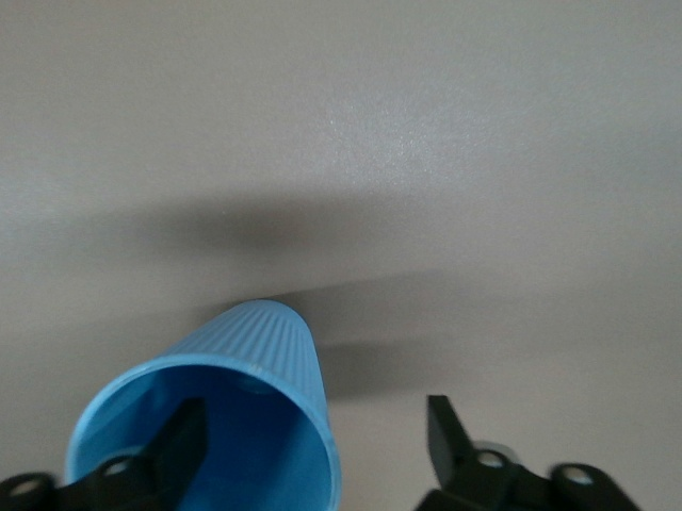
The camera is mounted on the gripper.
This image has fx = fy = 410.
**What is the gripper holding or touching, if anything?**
One finger of the open gripper reaches inside a blue cup, but it isn't clear whether it is touching it.

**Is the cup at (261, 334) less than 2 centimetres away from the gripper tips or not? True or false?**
False.

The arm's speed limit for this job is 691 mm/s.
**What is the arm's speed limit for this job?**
The arm's speed limit is 691 mm/s.

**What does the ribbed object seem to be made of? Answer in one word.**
Plastic

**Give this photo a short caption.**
Blue ribbed cup beside black gripper fingers

